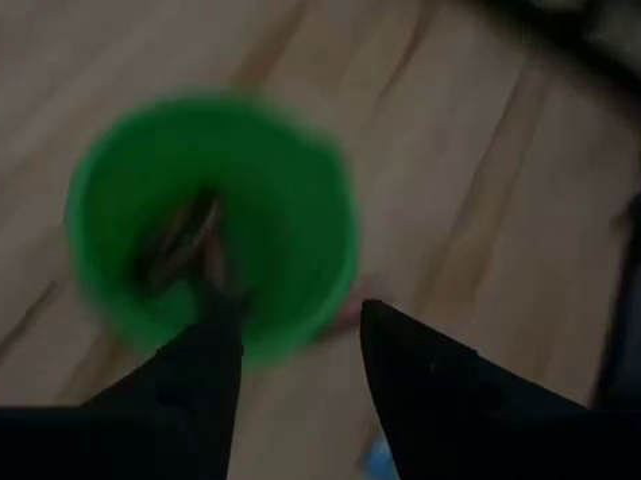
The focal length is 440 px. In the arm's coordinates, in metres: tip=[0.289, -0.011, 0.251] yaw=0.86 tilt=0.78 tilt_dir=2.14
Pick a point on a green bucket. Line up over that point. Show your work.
Green bucket: at (211, 217)
Where the gripper would land: (192, 391)
Offset right in the picture ≈ 0.001 m
Offset up in the picture ≈ 0.124 m
Picture right, in the arm's axes = (cos(yaw), sin(yaw)) = (cos(0.86), sin(0.86)) = (0.652, 0.758)
Picture up, in the arm's axes = (-sin(yaw), cos(yaw)) = (-0.758, 0.652)
Move = offset right × picture right + offset up × picture up = 0.001 × (0.652, 0.758) + 0.124 × (-0.758, 0.652) = (-0.093, 0.082) m
New position = tip + move = (0.289, -0.011) + (-0.093, 0.082) = (0.196, 0.071) m
Distance to move = √((-0.093)² + 0.082²) = 0.124 m
Lined up before the move (within 0.02 m)? 0.124 ≥ 0.02, so no
